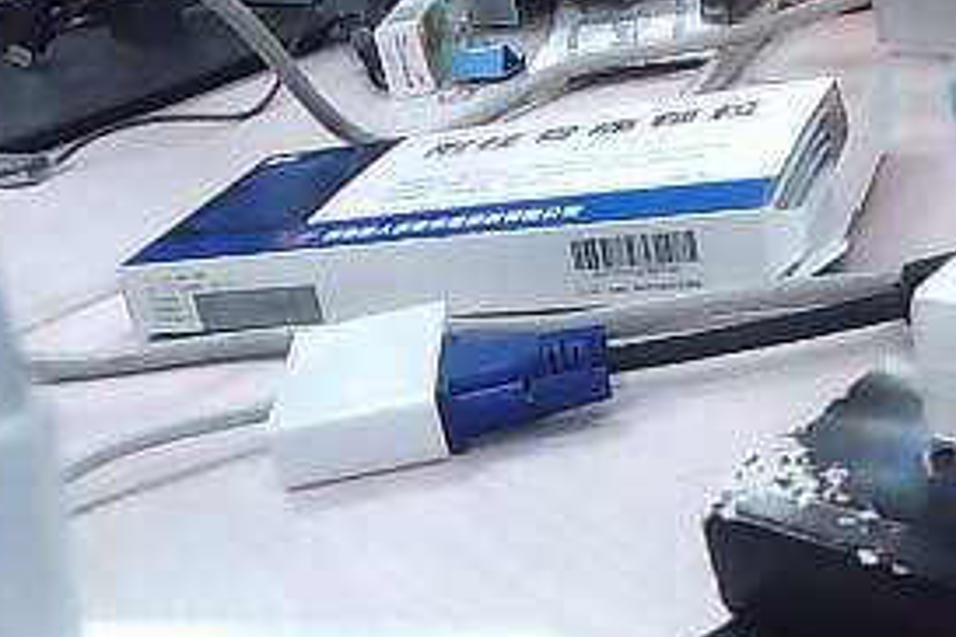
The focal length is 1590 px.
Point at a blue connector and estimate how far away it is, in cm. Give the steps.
Pixel: (499, 376)
Opposite edges: (438, 392), (606, 384)
Size in the image = √((606 − 438)² + (392 − 384)²) = 168 px
Real size ≈ 3.6 cm
Distance from the camera = focal length × real size / size in the image = 1590 × 3.6 / 168 = 34.1 cm
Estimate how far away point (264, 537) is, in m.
0.341
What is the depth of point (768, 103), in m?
0.435
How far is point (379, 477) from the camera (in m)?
0.351
